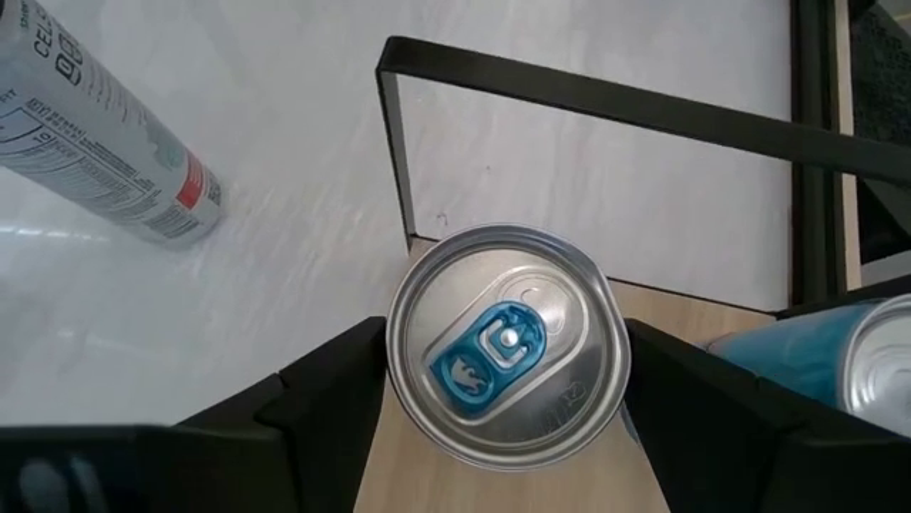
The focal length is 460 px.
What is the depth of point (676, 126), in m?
0.115
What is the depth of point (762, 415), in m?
0.062
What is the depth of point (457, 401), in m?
0.086
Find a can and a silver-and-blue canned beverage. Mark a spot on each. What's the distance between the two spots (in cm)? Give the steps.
Can: pixel (507, 342), depth ≈ 8.8 cm
Silver-and-blue canned beverage: pixel (833, 354), depth ≈ 10.8 cm
Offset in the image plane ≈ 8.0 cm
Depth offset = 10.8 − 8.8 = 2.0 cm
Distance = √(offset in the image plane² + depth offset²) = √(8.0² + 2.0²) = 8.2 cm
